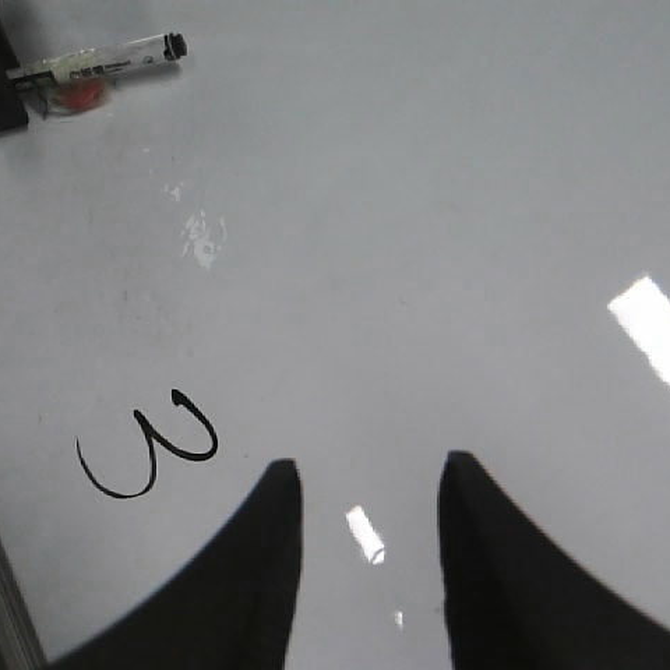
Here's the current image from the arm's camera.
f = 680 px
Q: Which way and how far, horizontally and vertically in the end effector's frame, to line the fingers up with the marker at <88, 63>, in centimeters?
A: Move 17 cm to the left and 7 cm up.
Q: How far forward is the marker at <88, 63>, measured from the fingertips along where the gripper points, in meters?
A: Approx. 0.35 m.
